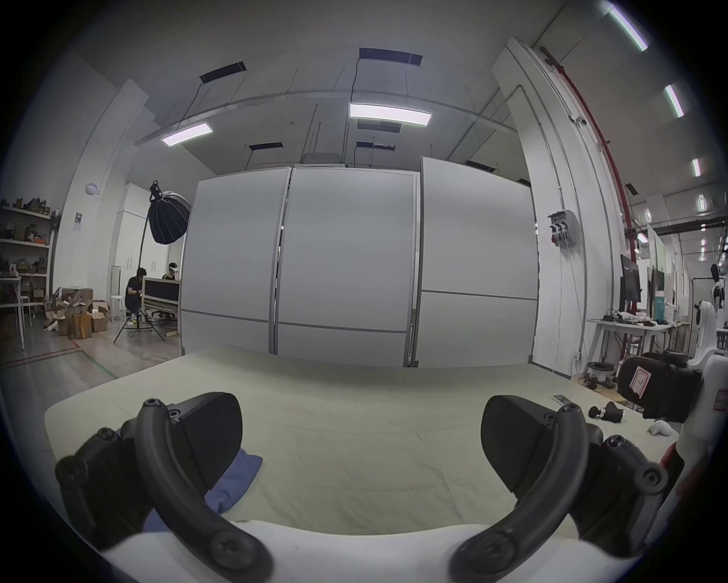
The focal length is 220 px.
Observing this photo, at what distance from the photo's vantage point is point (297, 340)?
1508 mm

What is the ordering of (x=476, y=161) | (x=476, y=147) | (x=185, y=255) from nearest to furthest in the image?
(x=185, y=255)
(x=476, y=147)
(x=476, y=161)

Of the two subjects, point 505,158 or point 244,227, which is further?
point 505,158

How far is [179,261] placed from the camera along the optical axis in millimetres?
5312

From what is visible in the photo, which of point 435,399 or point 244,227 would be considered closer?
point 435,399

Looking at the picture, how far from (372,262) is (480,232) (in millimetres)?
933

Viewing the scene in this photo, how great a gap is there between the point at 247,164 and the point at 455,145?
24.459 ft

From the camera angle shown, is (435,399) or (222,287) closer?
(435,399)

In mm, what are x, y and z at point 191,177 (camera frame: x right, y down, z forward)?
(-6455, -4289, 5561)

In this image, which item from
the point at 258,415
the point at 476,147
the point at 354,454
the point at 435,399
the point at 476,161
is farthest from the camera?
the point at 476,161

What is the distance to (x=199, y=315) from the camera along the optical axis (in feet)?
4.837

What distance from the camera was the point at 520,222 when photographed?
5.163 ft

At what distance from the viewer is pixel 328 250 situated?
1.524 meters

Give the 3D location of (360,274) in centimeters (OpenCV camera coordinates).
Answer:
(-2.8, -12.9, 152.9)

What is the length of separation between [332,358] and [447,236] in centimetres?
126.1

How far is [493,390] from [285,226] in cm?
166.7

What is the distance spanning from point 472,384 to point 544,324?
6.642 feet

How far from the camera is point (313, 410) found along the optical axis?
0.621m

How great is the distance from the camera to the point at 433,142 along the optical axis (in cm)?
542.0

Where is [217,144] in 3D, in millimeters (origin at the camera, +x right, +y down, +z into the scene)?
(-4941, -5005, 5010)

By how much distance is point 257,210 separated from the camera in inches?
58.86

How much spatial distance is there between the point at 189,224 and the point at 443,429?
2302 millimetres

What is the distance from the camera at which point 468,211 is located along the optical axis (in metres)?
1.550
